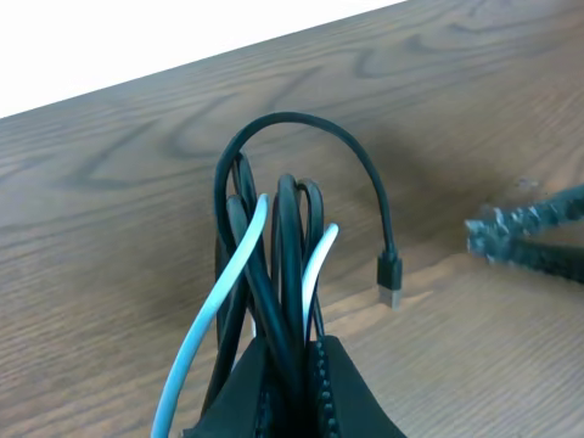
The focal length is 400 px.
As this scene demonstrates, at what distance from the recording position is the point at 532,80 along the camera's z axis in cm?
49.9

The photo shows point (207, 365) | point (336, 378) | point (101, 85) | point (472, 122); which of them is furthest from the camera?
point (472, 122)

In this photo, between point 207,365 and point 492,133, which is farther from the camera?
point 492,133

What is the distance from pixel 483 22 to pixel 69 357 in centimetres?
62.8

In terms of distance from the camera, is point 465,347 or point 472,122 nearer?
point 465,347

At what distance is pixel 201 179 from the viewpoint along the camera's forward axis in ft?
1.282

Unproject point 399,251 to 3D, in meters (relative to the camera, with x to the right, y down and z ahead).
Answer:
(0.103, 0.031, 0.376)

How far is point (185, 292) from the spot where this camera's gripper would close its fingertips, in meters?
0.264

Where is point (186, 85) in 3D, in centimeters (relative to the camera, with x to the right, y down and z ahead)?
(-11.7, -14.9, 44.1)

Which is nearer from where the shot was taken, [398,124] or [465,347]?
[465,347]

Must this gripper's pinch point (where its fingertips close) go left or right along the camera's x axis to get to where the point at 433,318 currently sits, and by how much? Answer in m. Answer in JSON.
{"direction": "right", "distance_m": 0.126}

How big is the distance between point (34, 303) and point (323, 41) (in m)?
0.419

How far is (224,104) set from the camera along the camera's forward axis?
43.4cm

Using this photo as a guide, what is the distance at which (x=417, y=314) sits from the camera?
35.1cm

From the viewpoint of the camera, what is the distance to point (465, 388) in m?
0.326

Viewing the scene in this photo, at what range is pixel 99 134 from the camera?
1.320 feet

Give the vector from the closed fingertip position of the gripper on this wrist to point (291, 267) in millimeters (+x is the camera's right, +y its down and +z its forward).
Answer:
(-1, -22, 3)

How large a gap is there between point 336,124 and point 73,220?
280mm

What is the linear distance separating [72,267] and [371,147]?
0.312m

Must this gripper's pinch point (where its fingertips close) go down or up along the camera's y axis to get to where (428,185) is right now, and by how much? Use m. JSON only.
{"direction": "up", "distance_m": 0.069}

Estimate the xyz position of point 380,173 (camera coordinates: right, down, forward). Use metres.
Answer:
(0.093, -0.048, 0.414)

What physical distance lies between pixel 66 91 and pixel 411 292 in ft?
1.321

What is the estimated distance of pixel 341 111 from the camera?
0.446m

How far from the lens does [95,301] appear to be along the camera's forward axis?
330mm

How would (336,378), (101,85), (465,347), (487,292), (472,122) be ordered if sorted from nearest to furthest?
(336,378) < (465,347) < (487,292) < (101,85) < (472,122)

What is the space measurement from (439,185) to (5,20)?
42.6cm

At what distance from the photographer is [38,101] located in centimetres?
40.7
